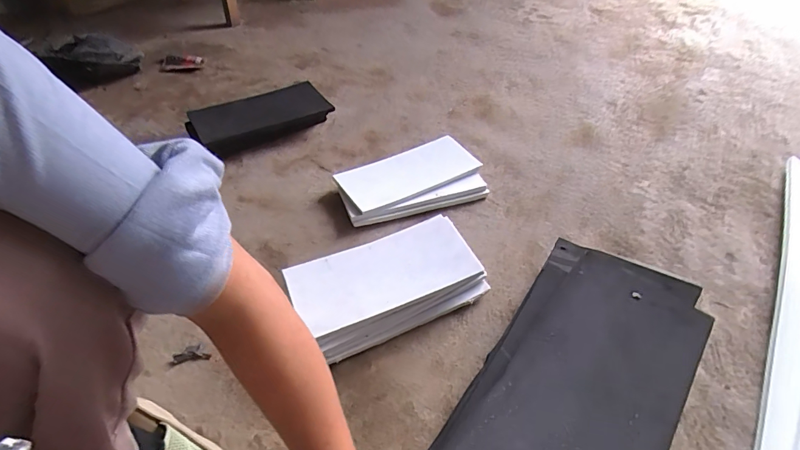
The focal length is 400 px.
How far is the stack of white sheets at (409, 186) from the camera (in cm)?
81.4
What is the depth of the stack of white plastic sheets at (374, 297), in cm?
62.2
